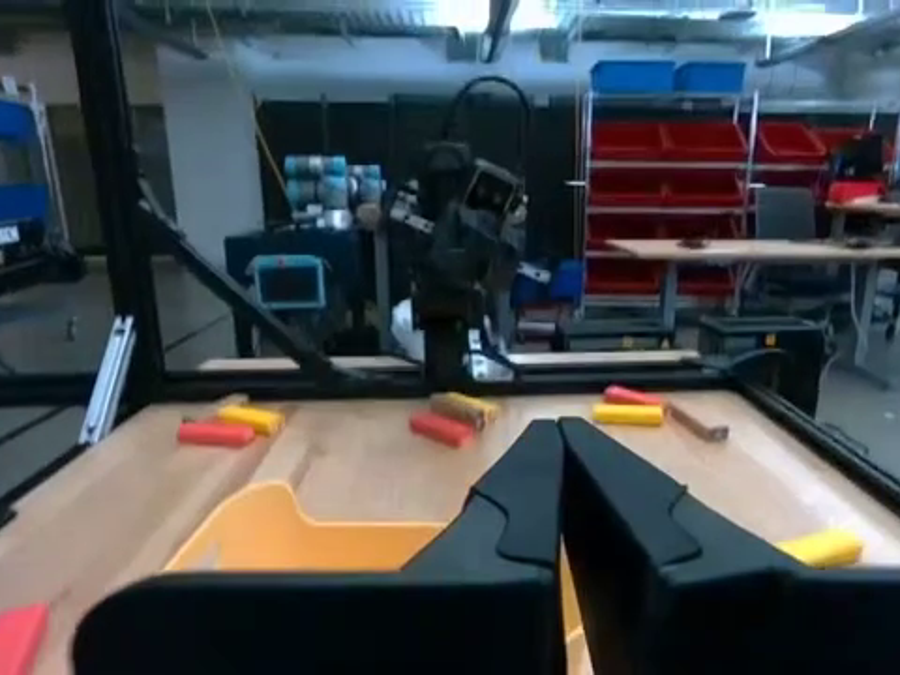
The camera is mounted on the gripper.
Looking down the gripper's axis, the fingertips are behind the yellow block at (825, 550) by 236 mm.
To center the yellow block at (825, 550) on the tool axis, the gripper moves 211 mm to the right and 221 mm down.
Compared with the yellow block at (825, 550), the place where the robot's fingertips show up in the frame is higher.
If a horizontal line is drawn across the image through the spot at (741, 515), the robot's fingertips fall above it.
